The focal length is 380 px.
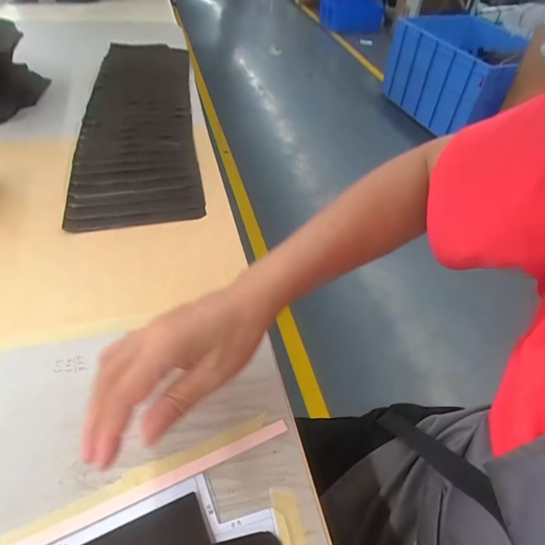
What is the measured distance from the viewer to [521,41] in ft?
6.296

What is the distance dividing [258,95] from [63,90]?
183.0 cm

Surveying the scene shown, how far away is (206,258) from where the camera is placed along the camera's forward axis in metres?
0.448

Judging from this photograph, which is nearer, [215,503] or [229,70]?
[215,503]

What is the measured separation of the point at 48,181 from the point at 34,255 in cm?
13.7

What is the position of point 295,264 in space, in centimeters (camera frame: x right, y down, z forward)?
(1.8, -0.6, 30.3)

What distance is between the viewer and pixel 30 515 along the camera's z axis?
27.2cm

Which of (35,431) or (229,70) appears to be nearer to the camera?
(35,431)

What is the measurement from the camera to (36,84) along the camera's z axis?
26.70 inches

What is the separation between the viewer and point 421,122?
7.613 feet

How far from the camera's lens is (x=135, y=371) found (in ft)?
0.790

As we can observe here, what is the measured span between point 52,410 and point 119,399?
0.129 meters

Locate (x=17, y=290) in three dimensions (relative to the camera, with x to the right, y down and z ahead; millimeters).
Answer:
(-267, 20, 405)

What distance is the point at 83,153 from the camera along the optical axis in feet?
1.833

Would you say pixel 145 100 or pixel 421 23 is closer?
pixel 145 100

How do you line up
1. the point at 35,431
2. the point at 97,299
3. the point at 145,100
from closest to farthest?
the point at 35,431 < the point at 97,299 < the point at 145,100

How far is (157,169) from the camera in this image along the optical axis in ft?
1.783

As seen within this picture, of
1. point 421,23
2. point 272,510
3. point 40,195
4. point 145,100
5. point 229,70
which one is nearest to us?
point 272,510

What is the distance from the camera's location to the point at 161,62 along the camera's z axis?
810 millimetres

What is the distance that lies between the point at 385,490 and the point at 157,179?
1.539 feet

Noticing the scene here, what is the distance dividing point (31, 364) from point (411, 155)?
1.300 ft

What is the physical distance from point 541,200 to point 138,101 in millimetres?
662

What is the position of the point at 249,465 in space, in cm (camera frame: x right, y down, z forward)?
(-1.8, 15.3, 30.0)
